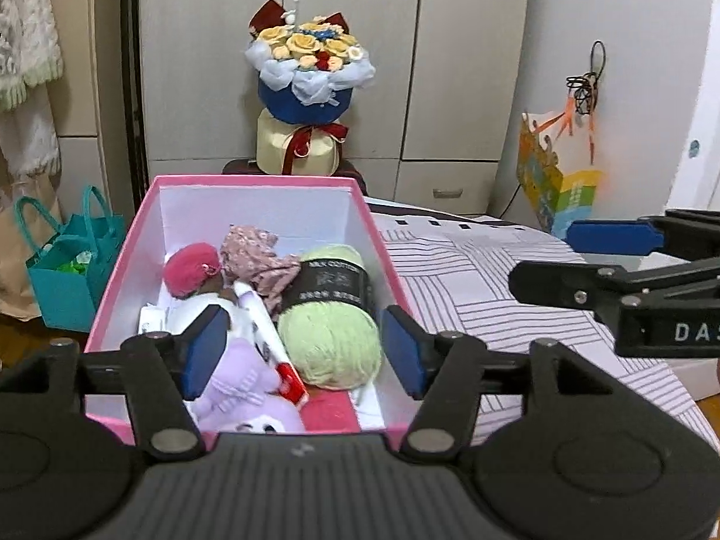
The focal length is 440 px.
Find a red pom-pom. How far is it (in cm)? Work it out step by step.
Location: (193, 261)
Opposite edges: (166, 286), (216, 249)
Size in the image = √((216 - 166)² + (286 - 249)²) = 62 px
Actual size ≈ 6.4 cm
Distance = focal length · actual size / size in the image = 440 · 6.4 / 62 = 45.4 cm
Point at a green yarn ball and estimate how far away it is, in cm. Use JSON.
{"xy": [333, 337], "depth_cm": 31.3}
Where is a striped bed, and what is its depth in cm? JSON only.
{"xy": [483, 273], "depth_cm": 51.2}
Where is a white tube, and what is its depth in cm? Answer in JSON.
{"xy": [263, 325], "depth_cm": 34.5}
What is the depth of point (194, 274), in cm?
41.7
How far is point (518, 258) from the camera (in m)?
0.543
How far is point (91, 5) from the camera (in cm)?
101.4
